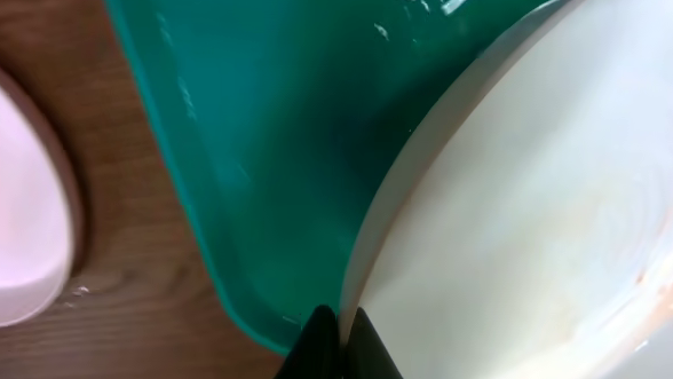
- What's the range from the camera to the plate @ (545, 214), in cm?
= 9.7
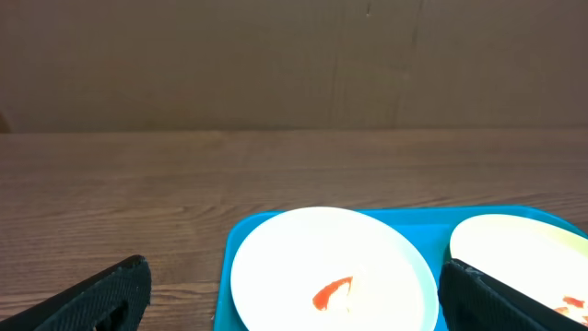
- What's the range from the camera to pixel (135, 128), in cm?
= 59.5
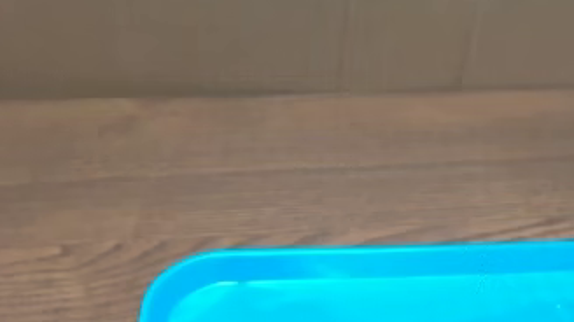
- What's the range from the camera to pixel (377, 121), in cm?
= 57.4
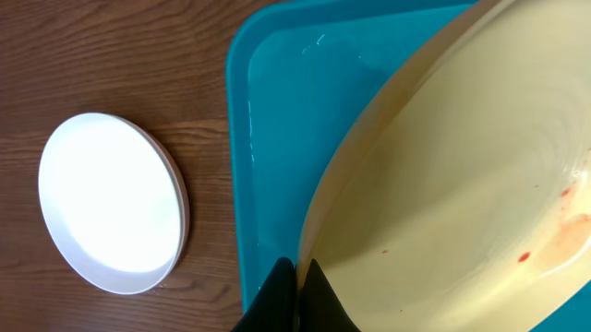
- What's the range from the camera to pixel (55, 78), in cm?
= 32.6
